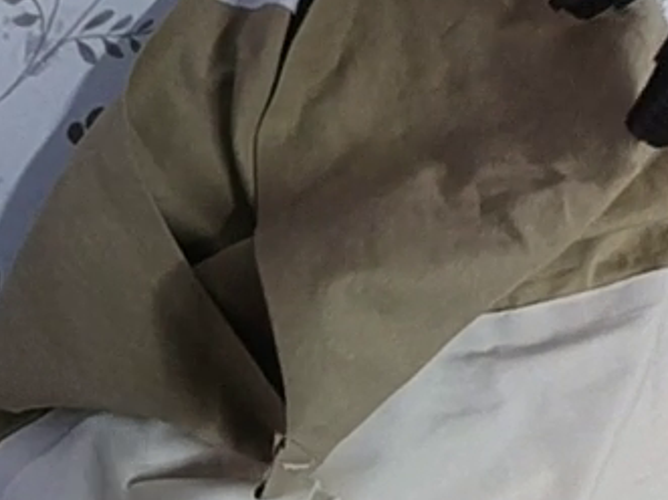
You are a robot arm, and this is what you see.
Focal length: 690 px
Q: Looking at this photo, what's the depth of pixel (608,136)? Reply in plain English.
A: It's roughly 16.8 centimeters from the lens.
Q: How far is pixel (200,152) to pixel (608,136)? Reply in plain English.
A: About 10.5 centimeters apart.
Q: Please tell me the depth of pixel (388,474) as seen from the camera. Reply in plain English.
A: Somewhere near 18.0 centimeters.
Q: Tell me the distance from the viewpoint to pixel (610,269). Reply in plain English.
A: It's about 20.3 centimeters away.
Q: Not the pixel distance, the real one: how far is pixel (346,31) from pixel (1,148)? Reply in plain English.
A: About 9.5 centimeters.
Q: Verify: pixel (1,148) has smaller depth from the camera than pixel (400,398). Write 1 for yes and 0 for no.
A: 1
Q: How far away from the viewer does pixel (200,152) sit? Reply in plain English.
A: I'd estimate 17.0 centimeters.
